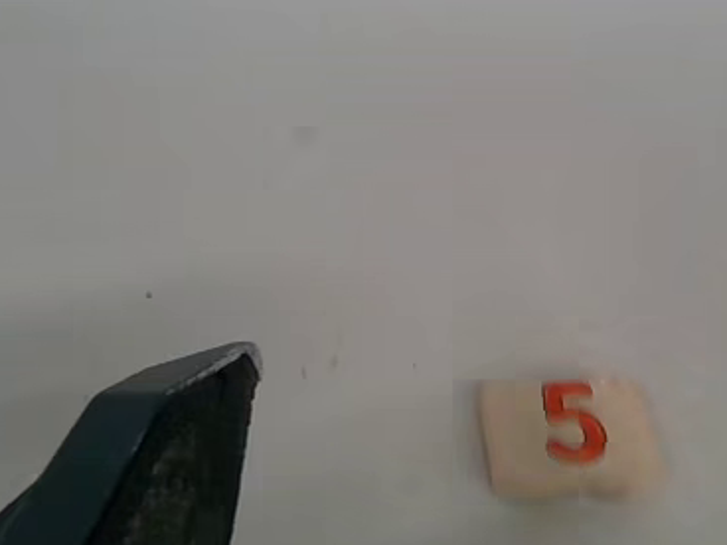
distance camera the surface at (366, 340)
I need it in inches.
around 6.9 in
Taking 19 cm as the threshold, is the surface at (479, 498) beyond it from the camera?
no
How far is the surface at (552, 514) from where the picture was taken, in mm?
around 150 mm
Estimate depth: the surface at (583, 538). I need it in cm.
around 14.7 cm
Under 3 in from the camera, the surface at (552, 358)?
no
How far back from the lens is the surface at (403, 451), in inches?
around 6.1 in
